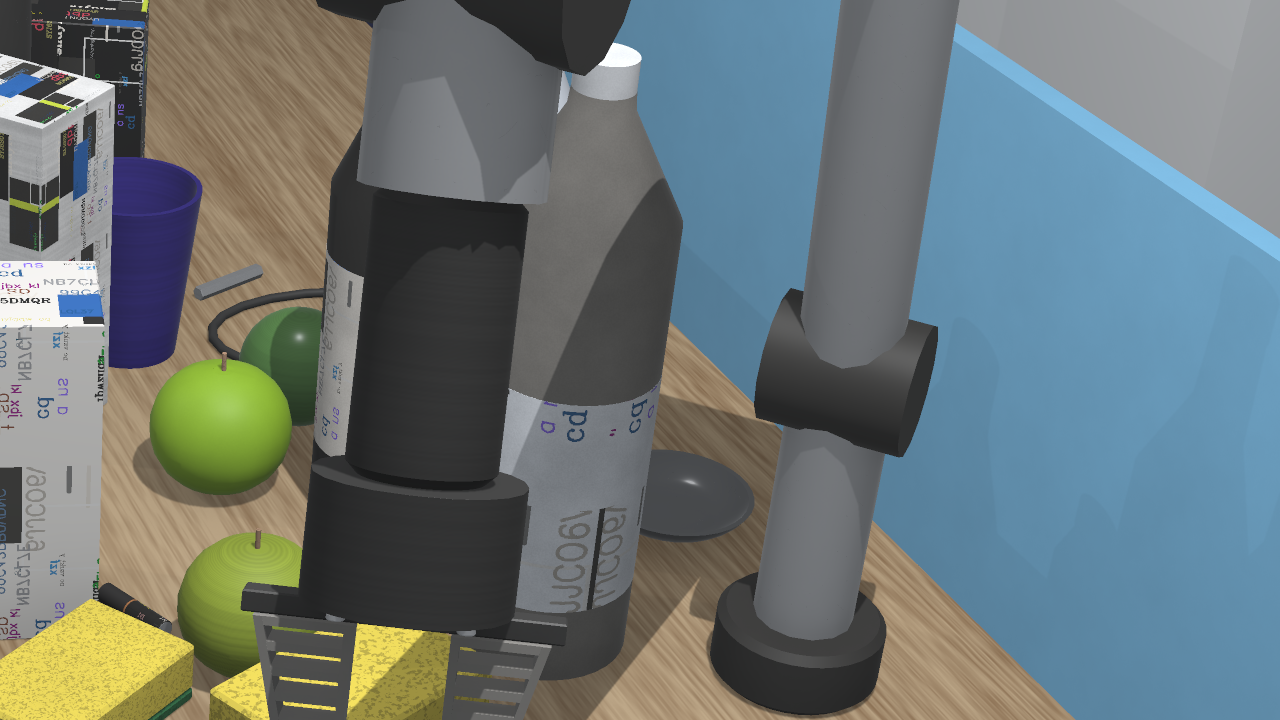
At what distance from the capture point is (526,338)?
1.151 metres

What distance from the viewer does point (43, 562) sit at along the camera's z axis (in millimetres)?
1193

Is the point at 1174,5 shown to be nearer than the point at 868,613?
No

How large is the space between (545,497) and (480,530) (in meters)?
0.536

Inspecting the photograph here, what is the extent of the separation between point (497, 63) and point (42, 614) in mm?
657

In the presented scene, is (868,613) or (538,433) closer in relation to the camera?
(538,433)

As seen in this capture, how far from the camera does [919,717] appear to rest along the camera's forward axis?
1244 millimetres

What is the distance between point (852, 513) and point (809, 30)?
0.635 metres

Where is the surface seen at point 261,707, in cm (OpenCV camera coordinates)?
(-16.9, 15.5, 112.3)

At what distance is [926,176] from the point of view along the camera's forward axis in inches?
43.52

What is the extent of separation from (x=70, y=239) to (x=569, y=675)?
35.4 cm

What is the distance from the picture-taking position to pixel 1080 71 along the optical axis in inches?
98.74

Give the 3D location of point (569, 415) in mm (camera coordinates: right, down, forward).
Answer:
(-33, 26, 1163)

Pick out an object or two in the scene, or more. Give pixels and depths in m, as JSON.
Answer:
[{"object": "bottle", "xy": [590, 364], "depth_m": 1.151}, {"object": "bowl", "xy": [692, 498], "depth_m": 1.394}]

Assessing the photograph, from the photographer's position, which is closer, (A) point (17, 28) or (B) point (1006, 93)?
(A) point (17, 28)

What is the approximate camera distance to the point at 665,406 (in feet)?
4.890

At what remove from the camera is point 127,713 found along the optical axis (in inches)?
44.78

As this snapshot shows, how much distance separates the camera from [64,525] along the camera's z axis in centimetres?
118.6
